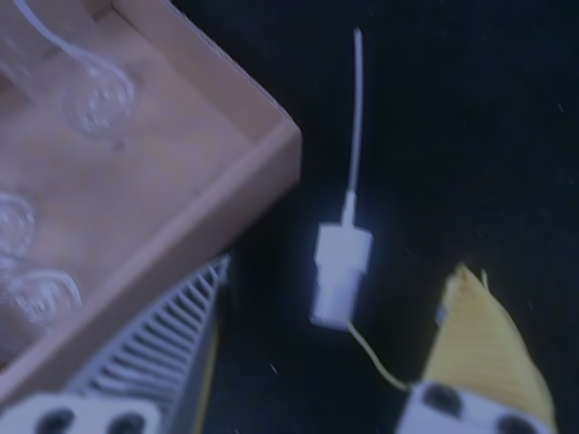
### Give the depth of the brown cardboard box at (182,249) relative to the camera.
6.2 inches

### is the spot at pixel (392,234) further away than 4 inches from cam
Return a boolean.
true

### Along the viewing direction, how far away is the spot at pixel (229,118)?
8.7 inches

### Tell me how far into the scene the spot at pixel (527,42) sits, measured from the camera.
9.0 inches

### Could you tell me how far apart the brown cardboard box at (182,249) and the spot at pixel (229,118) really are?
3.5 inches

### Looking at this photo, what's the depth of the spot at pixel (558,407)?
6.5 inches

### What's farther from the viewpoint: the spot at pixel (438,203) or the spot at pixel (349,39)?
the spot at pixel (349,39)

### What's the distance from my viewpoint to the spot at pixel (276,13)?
9.7 inches

